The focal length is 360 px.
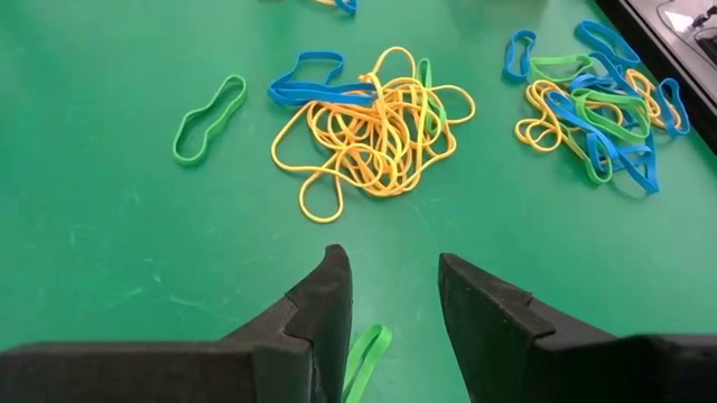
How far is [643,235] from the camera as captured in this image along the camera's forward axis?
10.48 inches

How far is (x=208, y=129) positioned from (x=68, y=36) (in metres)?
0.13

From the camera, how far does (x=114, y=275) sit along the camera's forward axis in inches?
7.23

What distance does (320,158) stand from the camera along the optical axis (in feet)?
0.80

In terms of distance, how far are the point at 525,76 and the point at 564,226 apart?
14.9 cm

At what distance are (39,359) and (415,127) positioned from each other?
25.8 centimetres

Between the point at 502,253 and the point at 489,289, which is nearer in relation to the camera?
the point at 489,289

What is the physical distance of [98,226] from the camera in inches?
7.64

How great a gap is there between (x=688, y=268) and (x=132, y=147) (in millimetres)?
386

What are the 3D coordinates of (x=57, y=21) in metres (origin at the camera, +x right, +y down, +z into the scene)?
(-0.221, -0.131, 0.260)

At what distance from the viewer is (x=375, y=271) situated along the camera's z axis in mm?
212

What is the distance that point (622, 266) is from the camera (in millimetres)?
248

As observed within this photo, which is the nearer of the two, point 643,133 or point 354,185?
point 354,185

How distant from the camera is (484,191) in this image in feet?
0.84

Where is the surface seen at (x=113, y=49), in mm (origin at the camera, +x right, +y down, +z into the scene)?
(-179, -110, 257)

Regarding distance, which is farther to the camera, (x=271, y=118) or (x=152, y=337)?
(x=271, y=118)

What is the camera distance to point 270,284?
0.644ft
